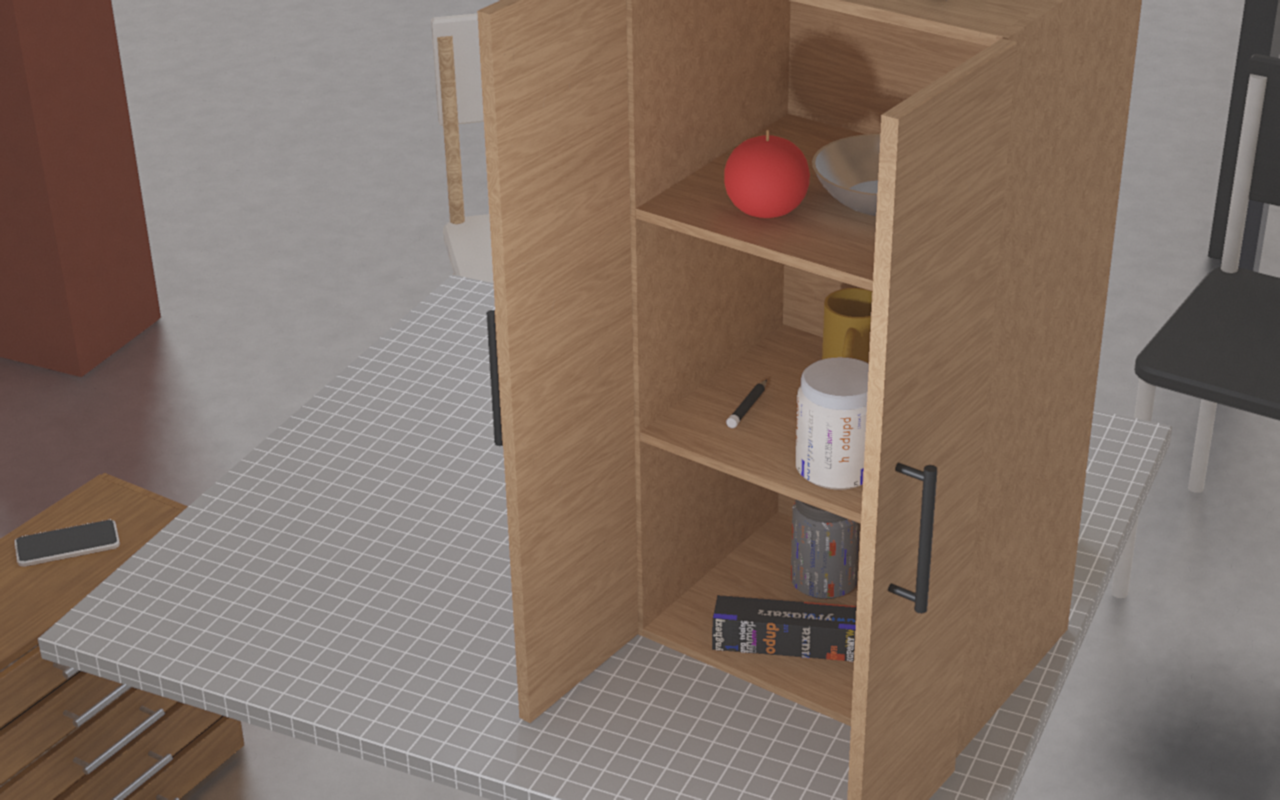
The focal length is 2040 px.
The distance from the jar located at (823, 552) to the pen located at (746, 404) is 0.2 metres.
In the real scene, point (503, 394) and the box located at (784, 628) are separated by 0.4 metres, point to point.
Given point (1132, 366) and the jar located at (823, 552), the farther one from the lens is point (1132, 366).
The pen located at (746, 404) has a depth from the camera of 2.0 metres.
